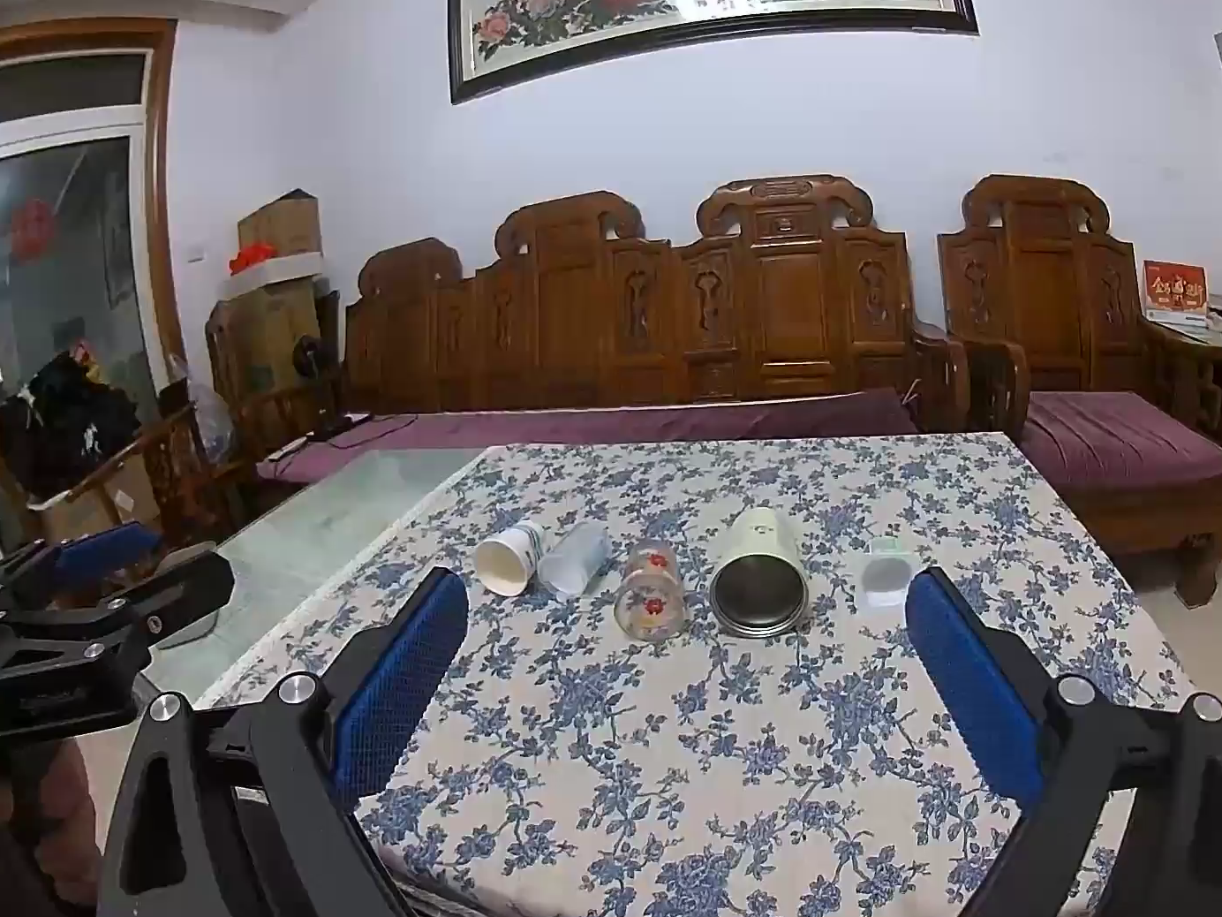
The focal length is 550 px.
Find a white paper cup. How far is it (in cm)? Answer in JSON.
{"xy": [505, 559], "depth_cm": 57.4}
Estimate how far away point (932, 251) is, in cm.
147.1
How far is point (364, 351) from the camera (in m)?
1.929
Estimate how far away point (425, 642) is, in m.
0.090
